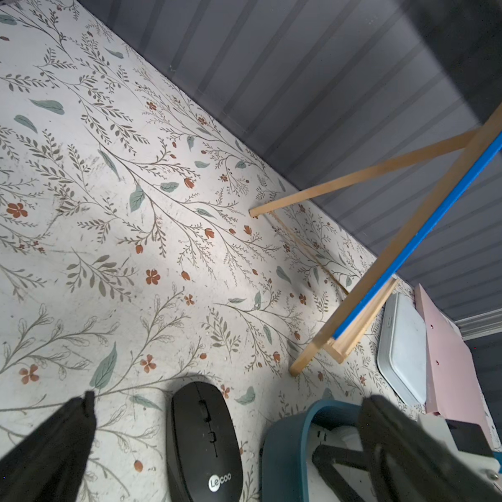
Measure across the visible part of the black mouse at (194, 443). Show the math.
True size ≈ 5.9 cm
Endpoints: (166, 446), (236, 439)
Size in pixels = √((236 − 166)² + (446 − 439)²) = 70 px
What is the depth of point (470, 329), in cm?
79.5
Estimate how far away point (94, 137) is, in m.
0.325
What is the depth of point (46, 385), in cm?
20.1
